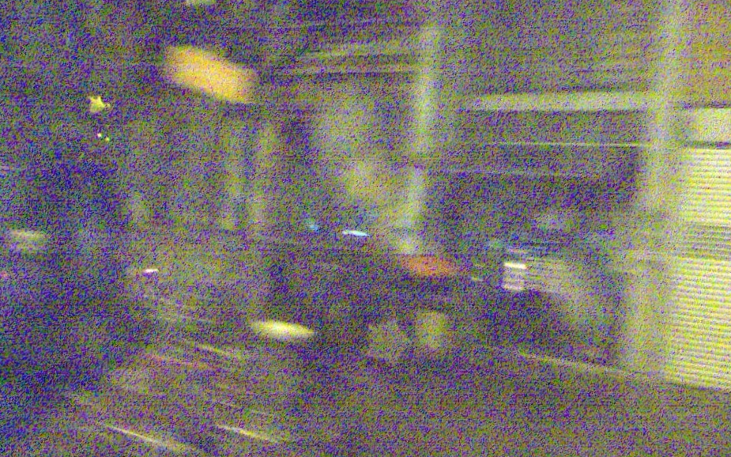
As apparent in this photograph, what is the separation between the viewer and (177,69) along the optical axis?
21.2 ft

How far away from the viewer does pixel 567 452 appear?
641 cm

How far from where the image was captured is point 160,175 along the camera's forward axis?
16.0 metres

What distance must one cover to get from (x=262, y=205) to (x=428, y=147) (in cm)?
352

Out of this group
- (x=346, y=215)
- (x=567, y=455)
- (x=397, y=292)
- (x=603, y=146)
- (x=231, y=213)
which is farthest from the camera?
(x=346, y=215)

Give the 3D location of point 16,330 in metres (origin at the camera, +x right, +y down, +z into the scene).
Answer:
(-2.38, 0.68, 5.33)

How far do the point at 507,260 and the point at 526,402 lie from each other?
4.16 m

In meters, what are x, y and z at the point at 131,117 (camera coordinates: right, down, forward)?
(-4.90, -2.22, 16.65)

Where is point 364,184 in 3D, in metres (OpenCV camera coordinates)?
(-0.01, -1.03, 19.51)

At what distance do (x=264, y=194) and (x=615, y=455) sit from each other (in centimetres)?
932

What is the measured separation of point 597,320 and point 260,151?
6.73m

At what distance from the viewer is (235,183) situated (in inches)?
584

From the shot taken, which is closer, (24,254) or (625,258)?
(24,254)

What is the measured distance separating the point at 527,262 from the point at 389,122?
10.9ft

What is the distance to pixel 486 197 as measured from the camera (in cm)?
1256

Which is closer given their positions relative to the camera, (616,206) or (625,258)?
(625,258)

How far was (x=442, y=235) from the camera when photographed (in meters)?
12.6

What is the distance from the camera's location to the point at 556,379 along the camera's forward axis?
9659mm

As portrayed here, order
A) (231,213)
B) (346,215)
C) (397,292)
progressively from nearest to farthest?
(397,292) < (231,213) < (346,215)

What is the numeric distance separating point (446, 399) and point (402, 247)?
4.92 meters

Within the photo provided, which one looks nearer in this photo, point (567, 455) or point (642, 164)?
point (567, 455)

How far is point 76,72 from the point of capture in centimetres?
1684

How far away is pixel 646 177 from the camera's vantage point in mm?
10951
